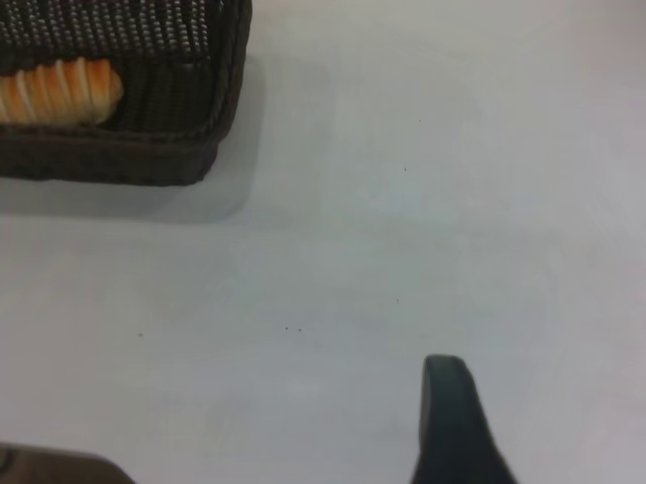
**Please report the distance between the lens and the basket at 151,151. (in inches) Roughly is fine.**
Approx. 17 inches.

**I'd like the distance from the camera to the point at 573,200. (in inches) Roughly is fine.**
Approx. 21 inches.

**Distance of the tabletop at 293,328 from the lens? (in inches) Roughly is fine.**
Approx. 18 inches.

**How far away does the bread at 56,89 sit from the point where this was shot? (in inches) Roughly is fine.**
Approx. 19 inches.

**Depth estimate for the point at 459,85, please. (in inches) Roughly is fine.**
Approx. 23 inches.

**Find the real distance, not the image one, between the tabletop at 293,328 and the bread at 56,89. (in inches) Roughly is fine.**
Approx. 10 inches.

